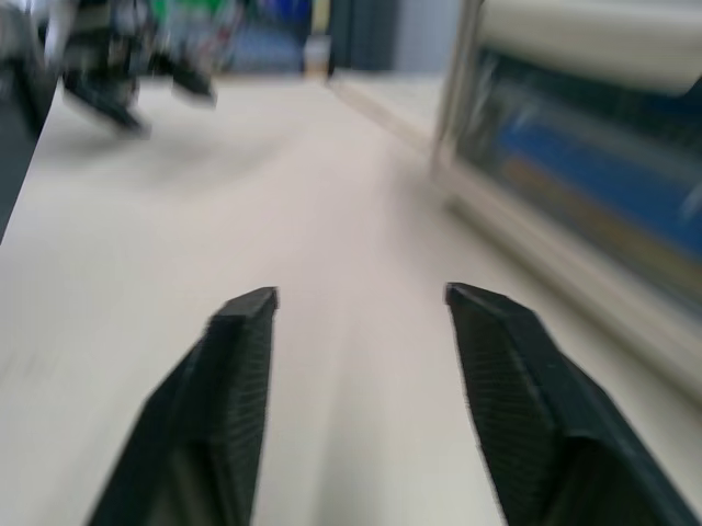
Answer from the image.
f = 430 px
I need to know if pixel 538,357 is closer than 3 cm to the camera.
No

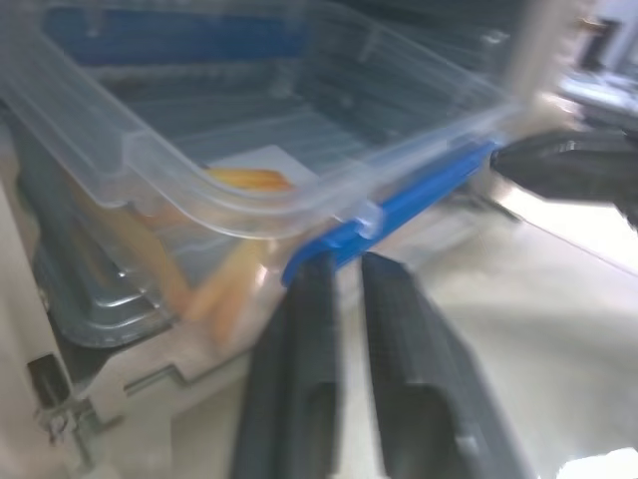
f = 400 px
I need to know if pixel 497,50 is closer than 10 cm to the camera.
No

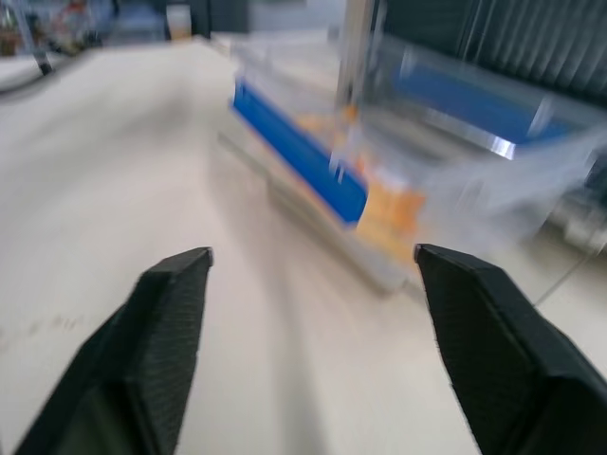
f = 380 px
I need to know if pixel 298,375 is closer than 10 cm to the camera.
No

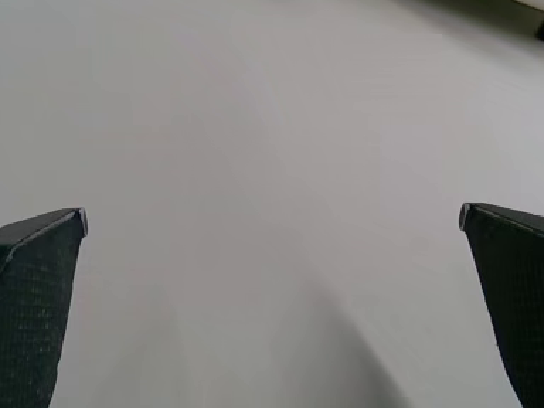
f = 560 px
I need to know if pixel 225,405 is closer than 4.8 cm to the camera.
No

